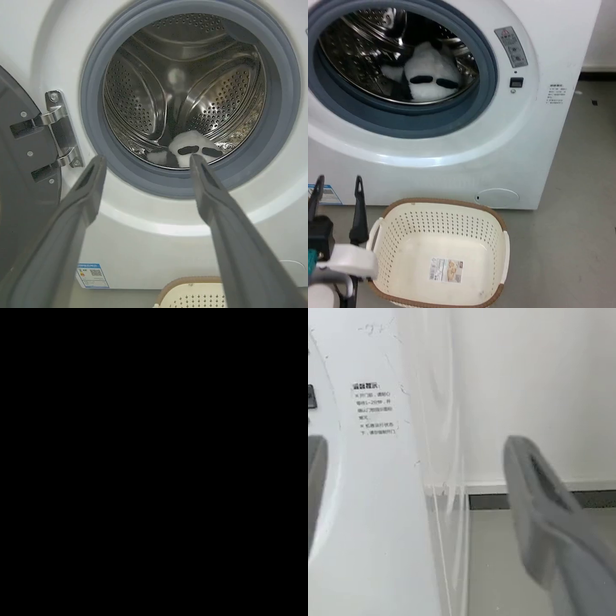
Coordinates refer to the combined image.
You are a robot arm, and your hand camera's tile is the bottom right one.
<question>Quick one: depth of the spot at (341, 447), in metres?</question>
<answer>roughly 0.376m</answer>
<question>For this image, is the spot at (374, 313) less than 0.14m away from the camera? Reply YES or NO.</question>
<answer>NO</answer>
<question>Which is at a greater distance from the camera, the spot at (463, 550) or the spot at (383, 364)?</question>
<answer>the spot at (463, 550)</answer>
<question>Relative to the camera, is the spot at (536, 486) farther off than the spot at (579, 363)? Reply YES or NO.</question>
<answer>NO</answer>
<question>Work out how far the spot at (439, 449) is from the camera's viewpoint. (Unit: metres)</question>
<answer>roughly 0.522m</answer>
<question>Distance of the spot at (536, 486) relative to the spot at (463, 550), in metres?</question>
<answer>roughly 0.710m</answer>
